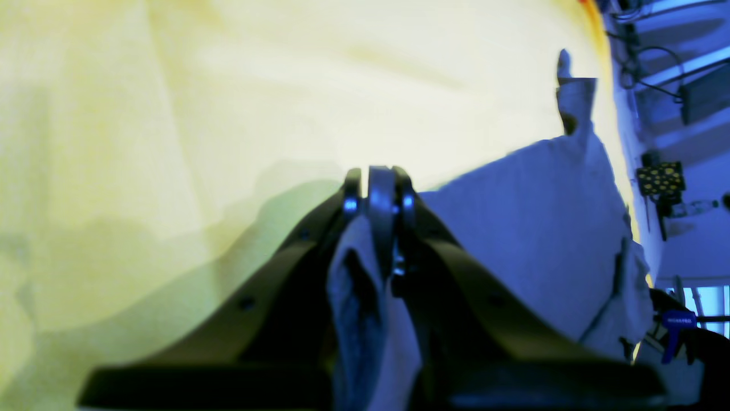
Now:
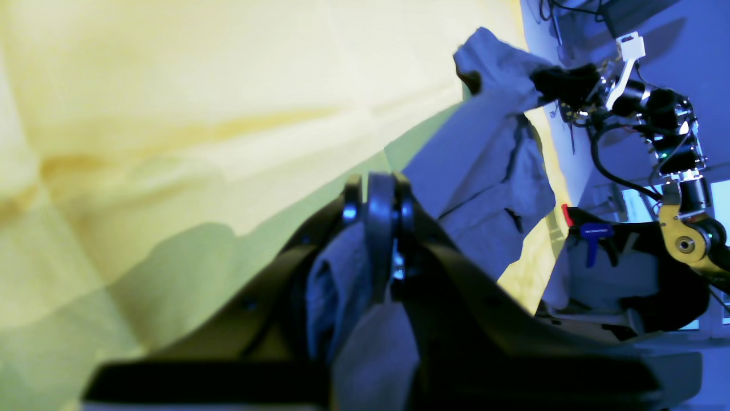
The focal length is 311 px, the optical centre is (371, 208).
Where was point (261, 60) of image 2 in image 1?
out of view
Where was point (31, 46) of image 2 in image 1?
out of view
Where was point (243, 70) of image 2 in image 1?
out of view
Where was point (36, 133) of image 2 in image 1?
out of view
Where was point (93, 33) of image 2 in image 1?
out of view
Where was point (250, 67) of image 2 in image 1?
out of view
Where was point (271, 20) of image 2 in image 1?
out of view
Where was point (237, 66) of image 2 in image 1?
out of view
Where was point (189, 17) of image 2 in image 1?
out of view
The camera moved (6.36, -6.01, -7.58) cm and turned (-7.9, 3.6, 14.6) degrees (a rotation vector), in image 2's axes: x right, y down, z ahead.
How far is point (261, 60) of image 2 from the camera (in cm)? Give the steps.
Match in image 1: out of view, so can't triangulate
Estimated depth ≈ 20.1 cm
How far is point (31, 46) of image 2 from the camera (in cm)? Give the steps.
Match in image 1: out of view, so can't triangulate
Estimated depth ≈ 12.5 cm
